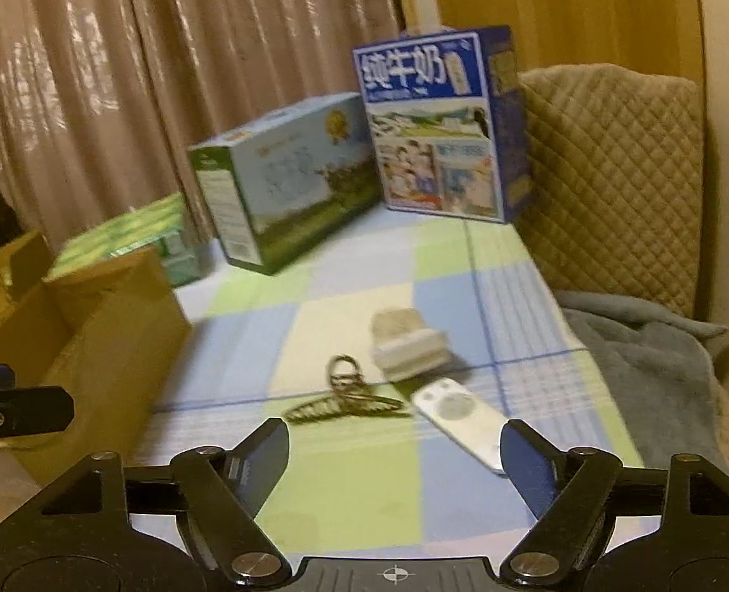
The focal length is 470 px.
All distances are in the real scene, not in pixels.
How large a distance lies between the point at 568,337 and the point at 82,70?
1.840 m

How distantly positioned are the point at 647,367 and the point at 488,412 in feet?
1.497

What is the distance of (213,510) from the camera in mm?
70

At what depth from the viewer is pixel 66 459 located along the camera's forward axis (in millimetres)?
326

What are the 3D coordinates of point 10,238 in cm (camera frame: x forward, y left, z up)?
(171.1, 161.8, 27.7)

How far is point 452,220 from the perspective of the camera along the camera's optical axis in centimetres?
70.6

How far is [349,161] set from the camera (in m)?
0.755

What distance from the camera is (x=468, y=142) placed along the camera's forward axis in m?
0.624

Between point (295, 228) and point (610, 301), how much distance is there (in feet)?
1.824

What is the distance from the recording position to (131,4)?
1287mm

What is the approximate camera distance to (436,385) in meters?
0.400

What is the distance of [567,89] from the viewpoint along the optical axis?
0.663 meters

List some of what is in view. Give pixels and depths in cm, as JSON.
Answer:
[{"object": "grey blanket", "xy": [643, 356], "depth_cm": 66.0}, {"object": "white charger block", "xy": [411, 348], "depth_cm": 39.1}, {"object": "white remote", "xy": [462, 420], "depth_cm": 35.8}, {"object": "quilted chair", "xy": [612, 172], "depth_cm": 70.6}]

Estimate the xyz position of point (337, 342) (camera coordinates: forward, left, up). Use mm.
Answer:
(513, 29, -50)

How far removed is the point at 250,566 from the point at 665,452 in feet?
2.310

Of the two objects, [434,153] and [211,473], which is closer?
[211,473]

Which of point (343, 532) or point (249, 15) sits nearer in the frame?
point (343, 532)

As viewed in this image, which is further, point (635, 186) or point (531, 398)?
point (635, 186)
